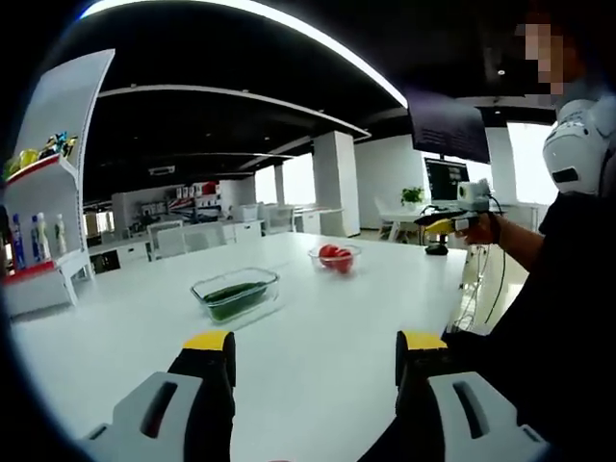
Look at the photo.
The white table seen at (318, 327) is how far from the camera (feet)? The white table seen at (318, 327) sits about 1.1 feet away.
Depth of the spot at (450, 163) from the viewer (feet)? Close to 2.9 feet.
Distance between the spot at (389, 92) and the white table seen at (318, 327) please
Measure in feet. Close to 10.5 feet.
Now determine: the spot at (389, 92) or the spot at (273, 345), which is farther from the camera? The spot at (389, 92).
